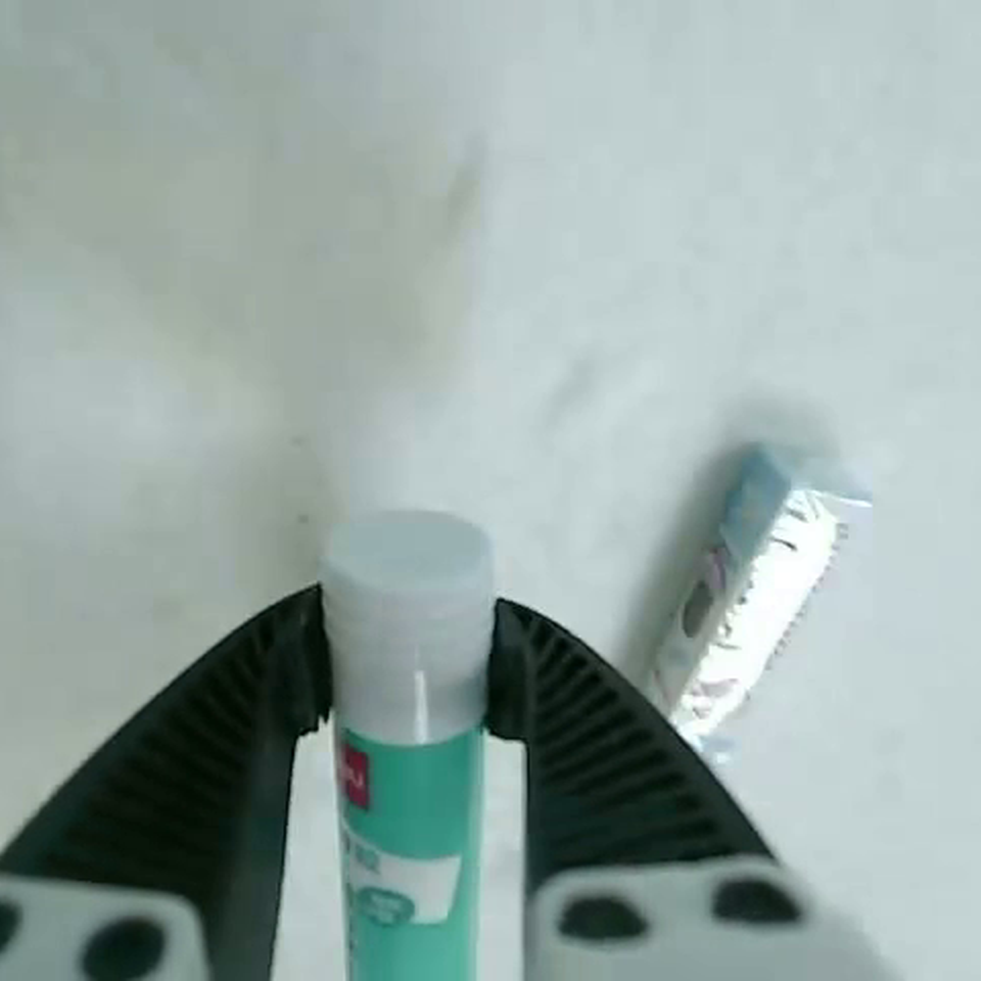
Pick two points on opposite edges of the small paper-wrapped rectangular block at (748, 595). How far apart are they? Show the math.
Physical span ≈ 1.9 cm
Endpoints: (700, 566), (794, 623)
Apparent span = √((794 - 700)² + (623 - 566)²) = 110 px
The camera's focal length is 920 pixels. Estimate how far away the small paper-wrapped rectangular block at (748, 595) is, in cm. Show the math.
Distance from the camera = focal length × physical span / apparent span = 920 × 1.9 / 110 = 15.9 cm
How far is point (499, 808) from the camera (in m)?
0.20
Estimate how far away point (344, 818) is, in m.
0.13
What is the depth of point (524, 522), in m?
0.17
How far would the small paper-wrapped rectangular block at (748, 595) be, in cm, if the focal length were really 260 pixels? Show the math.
Distance from the camera = focal length × physical span / apparent span = 260 × 1.9 / 110 = 4.5 cm
